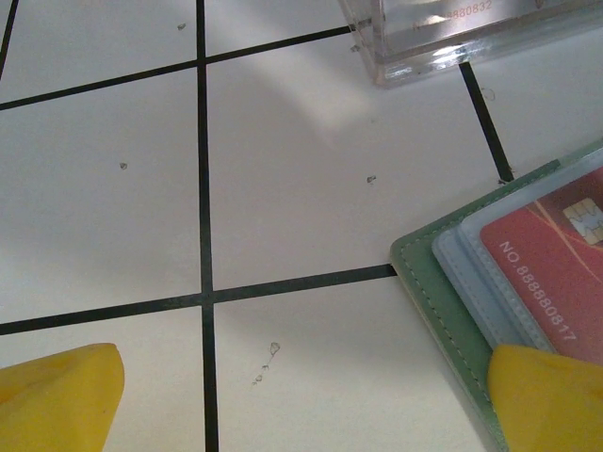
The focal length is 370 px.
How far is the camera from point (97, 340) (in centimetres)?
11.9

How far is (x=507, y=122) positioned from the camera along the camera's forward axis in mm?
124

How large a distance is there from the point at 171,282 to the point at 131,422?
4.2 centimetres

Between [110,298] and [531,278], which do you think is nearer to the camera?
[531,278]

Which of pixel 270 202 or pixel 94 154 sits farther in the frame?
pixel 94 154

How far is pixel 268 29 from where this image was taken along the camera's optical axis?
0.156 metres

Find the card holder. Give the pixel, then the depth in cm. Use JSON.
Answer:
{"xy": [441, 299], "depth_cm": 10.6}

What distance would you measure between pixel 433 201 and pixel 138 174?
0.106 meters

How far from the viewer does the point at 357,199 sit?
12.2cm

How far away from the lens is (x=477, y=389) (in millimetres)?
97

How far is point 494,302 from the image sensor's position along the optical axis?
0.322 feet

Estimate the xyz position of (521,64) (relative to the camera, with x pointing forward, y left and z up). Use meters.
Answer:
(0.131, -0.079, 0.058)

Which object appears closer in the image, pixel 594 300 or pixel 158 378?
pixel 594 300

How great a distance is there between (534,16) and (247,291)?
141 millimetres

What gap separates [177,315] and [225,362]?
0.022 m

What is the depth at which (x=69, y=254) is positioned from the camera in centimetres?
13.3

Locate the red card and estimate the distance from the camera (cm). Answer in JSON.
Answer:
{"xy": [556, 268], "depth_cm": 9.3}

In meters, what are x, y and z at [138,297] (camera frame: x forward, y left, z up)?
(0.122, 0.053, -0.023)

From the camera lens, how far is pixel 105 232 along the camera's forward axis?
0.438 ft
